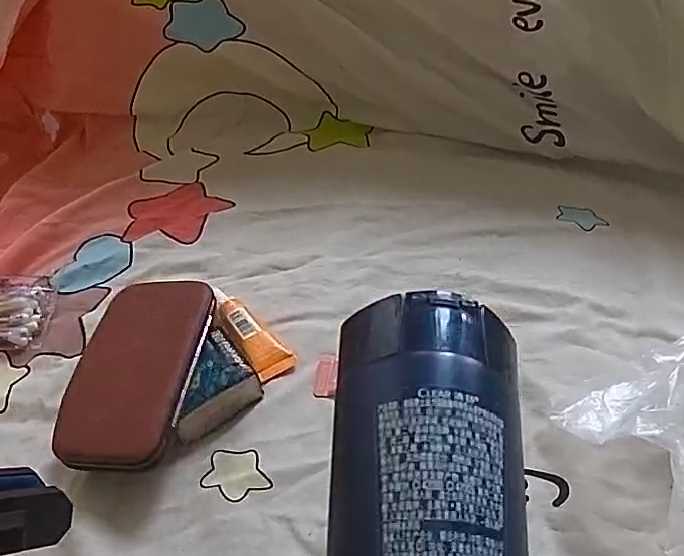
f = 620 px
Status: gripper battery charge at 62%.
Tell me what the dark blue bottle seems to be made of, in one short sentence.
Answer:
It seems to be made of plastic.
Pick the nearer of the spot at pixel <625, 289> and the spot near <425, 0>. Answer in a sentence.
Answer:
In the depth comparison of the spot at pixel <625, 289> and the spot near <425, 0>, the closer one is the spot at pixel <625, 289>.
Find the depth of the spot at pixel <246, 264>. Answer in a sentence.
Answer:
From the lens, the spot at pixel <246, 264> is about 15.1 inches away.
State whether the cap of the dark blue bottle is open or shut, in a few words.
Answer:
It is shut.
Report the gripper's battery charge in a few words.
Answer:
62%
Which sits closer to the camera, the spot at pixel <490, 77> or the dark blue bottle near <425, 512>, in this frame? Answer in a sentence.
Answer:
Of the spot at pixel <490, 77> and the dark blue bottle near <425, 512>, nearest the camera position is the dark blue bottle near <425, 512>.
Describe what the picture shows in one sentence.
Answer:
A dark blue bottle, a reddish-brown case, an orange tube, a small blue patterned packet, cotton swabs and some clear plastic lie on a pale cloth printed with colourful stars.
